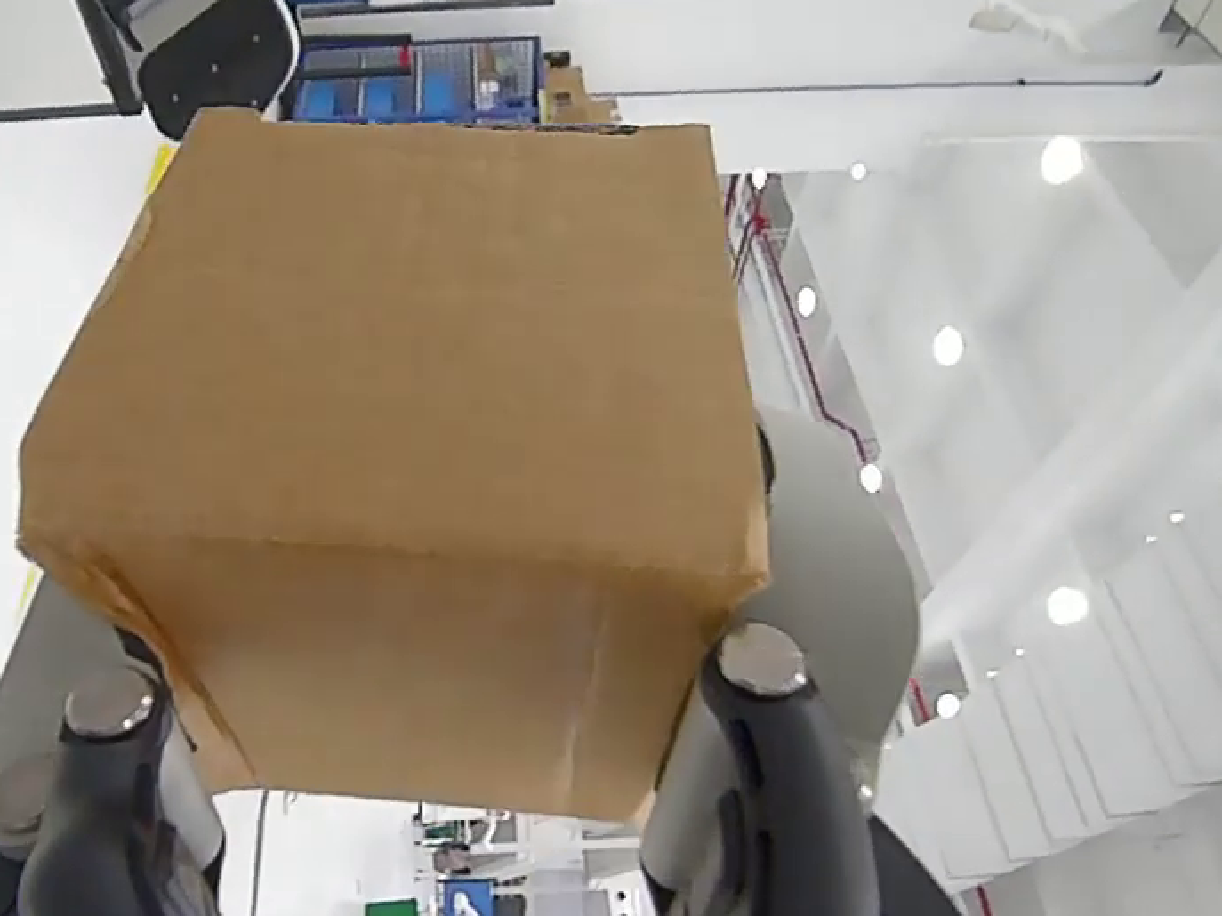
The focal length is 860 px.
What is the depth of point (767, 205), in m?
7.827
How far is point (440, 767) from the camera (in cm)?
11.9
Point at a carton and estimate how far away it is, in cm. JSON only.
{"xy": [402, 424], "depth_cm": 9.2}
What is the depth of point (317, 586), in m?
0.091
